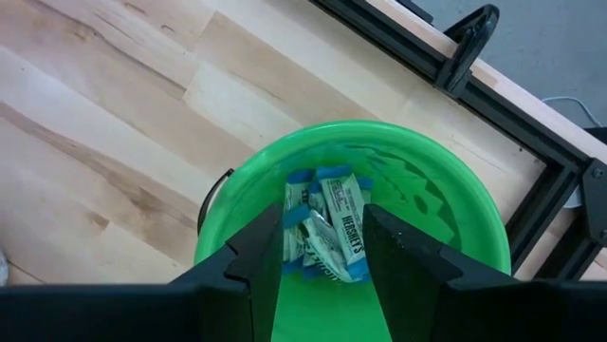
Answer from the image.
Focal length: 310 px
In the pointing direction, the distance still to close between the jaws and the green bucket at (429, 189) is 3.2 in.
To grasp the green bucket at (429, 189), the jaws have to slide right.
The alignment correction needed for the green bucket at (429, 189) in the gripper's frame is 2.7 in to the right and 1.0 in down.
